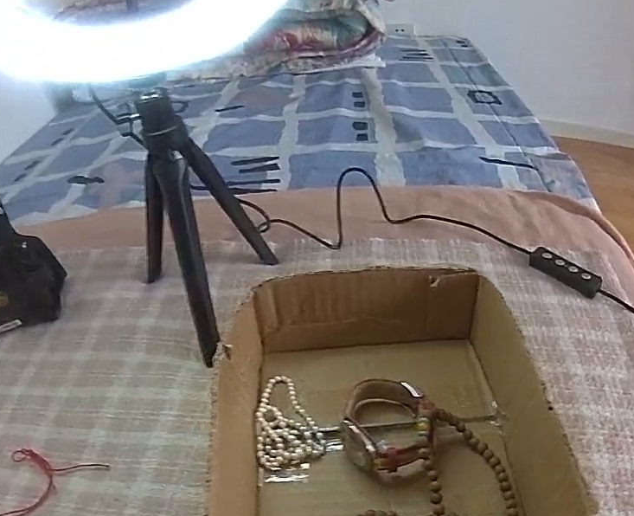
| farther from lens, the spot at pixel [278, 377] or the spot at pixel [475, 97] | the spot at pixel [475, 97] |
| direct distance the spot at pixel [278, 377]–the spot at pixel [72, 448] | 153 mm |
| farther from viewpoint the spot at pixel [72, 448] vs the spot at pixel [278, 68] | the spot at pixel [278, 68] |
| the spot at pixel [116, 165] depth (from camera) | 748 mm |
